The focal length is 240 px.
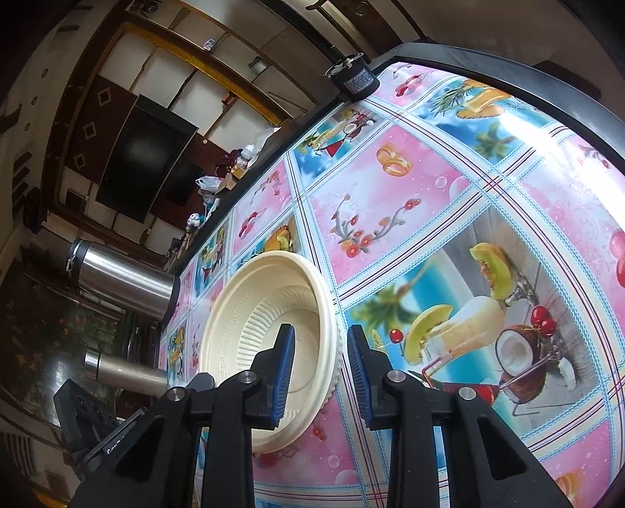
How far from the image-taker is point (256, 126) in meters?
1.856

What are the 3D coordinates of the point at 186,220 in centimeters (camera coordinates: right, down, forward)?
(-147.8, -54.4, 236.5)

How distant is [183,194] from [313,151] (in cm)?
237.4

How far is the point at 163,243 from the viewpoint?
2501 mm

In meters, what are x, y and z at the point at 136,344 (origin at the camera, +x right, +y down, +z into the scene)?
(-1.356, 0.559, 1.342)

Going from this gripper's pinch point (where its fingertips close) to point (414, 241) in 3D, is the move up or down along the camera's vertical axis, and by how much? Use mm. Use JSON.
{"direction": "up", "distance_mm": 55}

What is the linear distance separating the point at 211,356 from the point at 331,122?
1.101 feet

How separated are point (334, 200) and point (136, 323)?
1.928 meters

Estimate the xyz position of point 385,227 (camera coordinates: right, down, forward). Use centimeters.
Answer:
(5.0, -3.1, 17.4)

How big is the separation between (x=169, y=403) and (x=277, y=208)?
26.9cm

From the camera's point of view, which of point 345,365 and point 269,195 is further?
point 269,195

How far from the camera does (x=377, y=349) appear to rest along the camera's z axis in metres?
0.142

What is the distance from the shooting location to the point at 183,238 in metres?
2.434

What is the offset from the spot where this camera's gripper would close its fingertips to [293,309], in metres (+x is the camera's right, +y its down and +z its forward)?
(-0.022, -0.003, 0.066)

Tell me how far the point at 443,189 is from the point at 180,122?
217.9cm

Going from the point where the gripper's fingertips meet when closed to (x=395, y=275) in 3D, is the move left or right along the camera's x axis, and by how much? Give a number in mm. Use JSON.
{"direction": "right", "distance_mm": 49}

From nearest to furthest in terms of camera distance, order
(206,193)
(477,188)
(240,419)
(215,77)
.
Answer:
1. (240,419)
2. (477,188)
3. (215,77)
4. (206,193)

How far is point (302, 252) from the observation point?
229 millimetres

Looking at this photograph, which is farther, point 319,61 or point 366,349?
point 319,61

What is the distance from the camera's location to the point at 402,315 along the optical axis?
14.0 centimetres

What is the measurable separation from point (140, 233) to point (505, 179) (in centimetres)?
313.7

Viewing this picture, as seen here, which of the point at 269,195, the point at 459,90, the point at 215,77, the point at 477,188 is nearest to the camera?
the point at 477,188

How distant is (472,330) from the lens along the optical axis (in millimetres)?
106

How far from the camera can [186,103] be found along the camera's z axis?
1469 millimetres

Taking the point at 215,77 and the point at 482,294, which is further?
the point at 215,77

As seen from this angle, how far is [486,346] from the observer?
3.82 inches

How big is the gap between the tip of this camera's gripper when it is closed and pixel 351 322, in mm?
40
